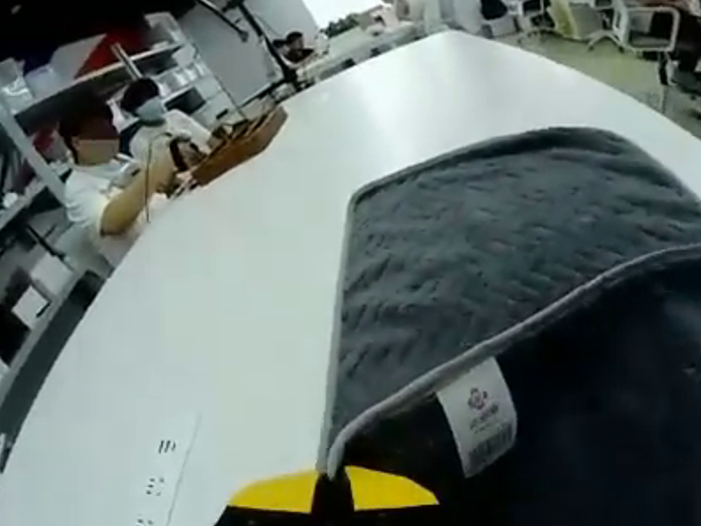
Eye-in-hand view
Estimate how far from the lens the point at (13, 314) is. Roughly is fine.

Roughly 59 in.

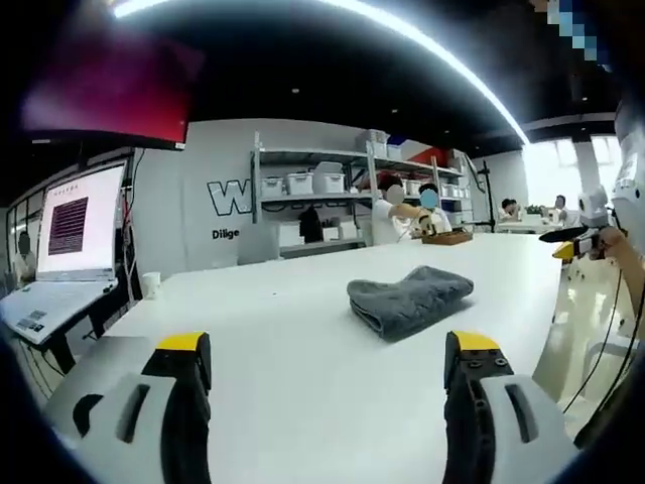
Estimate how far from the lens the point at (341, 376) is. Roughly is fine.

Roughly 9 in.

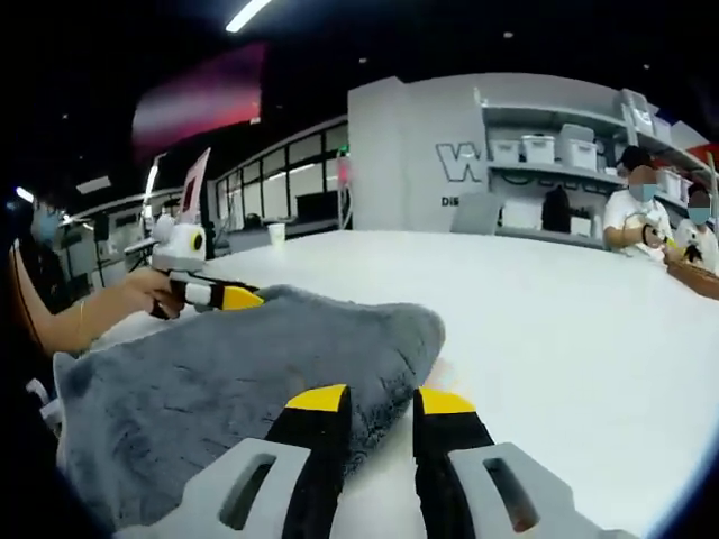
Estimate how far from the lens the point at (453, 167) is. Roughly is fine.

Roughly 95 in.

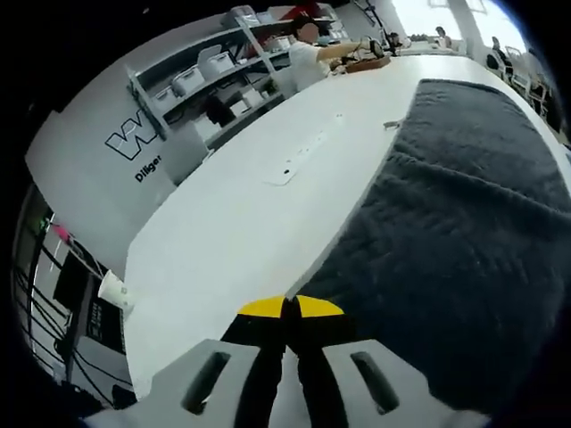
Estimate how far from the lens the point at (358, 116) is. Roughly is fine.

Roughly 14 in.

